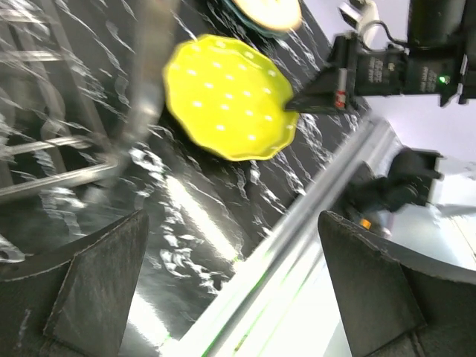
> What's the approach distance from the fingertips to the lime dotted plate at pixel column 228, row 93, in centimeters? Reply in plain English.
The forward distance from the fingertips along the gripper's axis to the lime dotted plate at pixel column 228, row 93 is 28.9 centimeters.
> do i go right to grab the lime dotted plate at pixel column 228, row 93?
no
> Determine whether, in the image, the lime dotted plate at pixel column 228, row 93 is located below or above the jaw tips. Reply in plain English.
In the image, the lime dotted plate at pixel column 228, row 93 is above the jaw tips.
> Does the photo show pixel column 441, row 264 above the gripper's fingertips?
No.
